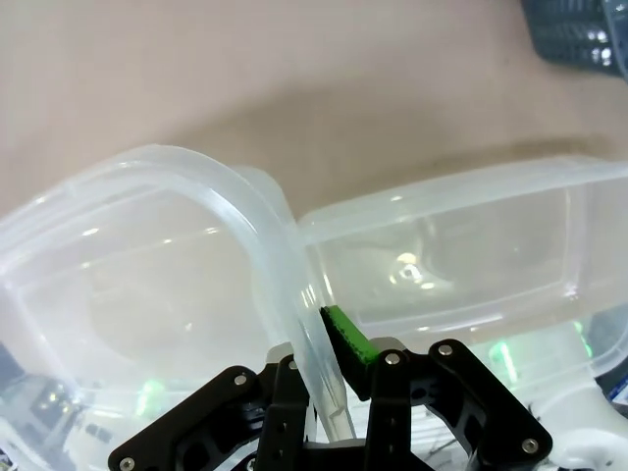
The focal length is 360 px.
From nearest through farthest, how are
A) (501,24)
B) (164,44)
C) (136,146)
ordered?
(501,24)
(164,44)
(136,146)

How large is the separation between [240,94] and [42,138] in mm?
241

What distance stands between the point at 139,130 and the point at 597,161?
0.428 m

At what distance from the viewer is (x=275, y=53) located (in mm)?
250

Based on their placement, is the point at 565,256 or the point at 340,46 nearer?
the point at 340,46

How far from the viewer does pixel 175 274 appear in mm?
336

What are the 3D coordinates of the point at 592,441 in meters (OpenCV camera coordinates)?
(0.341, 0.243, 0.287)

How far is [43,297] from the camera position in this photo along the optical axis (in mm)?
399

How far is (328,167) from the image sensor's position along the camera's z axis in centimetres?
29.0

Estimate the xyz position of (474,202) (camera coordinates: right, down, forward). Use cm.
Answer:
(13.8, -3.5, 28.5)

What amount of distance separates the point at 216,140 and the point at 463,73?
0.211 meters

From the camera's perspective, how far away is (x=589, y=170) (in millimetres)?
257

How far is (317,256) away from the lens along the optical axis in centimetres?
32.1

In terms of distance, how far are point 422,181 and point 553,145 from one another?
129 millimetres

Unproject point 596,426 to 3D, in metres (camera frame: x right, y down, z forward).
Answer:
(0.348, 0.226, 0.294)

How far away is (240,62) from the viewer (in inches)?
10.06

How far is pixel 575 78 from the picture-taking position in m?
0.223

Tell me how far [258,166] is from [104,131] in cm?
16.1

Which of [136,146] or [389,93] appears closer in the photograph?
[389,93]

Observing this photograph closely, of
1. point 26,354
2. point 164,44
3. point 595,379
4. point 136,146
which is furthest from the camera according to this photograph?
point 26,354

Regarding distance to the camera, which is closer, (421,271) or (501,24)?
(501,24)

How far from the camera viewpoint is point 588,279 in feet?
1.010

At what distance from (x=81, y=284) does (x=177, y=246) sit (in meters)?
0.166
